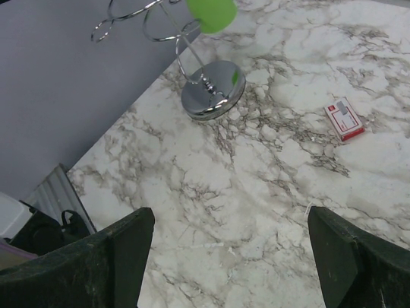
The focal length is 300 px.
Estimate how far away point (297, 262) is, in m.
0.414
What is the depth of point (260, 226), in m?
0.459
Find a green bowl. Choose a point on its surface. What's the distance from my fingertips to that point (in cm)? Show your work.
Where the fingertips would meet: pixel (230, 211), depth ~ 14.9 cm
Green bowl: pixel (210, 9), depth ~ 52.3 cm
Ahead = object depth - fingertip depth = 52.3 - 14.9 = 37.4 cm
Right of the fingertips ~ -5.3 cm
Down from the fingertips ~ -30.9 cm
Distance = sqrt(ahead**2 + right**2 + down**2) = sqrt(37.4**2 + (-5.3)**2 + (-30.9)**2) = 48.8 cm
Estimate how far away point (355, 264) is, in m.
0.090
